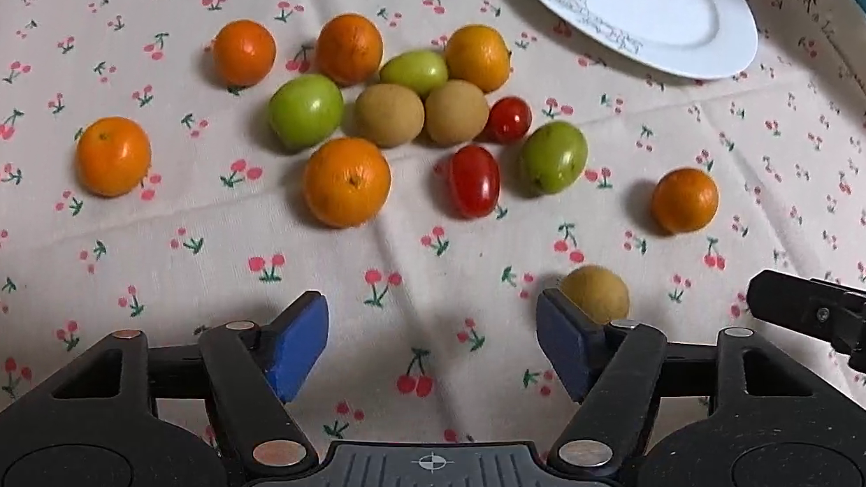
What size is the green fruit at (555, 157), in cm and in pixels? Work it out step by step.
Physical size ≈ 2.7 cm
Opposite edges: (531, 133), (577, 179)
Size in the image = √((577 - 531)² + (179 - 133)²) = 65 px
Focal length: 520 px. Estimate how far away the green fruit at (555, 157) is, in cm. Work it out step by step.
Depth = focal length · physical size / size in the image = 520 · 2.7 / 65 = 21.6 cm
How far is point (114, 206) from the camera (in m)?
0.19
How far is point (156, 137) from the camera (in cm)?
20.6
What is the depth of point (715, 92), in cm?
28.9
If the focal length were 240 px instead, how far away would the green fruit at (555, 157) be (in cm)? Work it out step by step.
Depth = focal length · physical size / size in the image = 240 · 2.7 / 65 = 10.0 cm
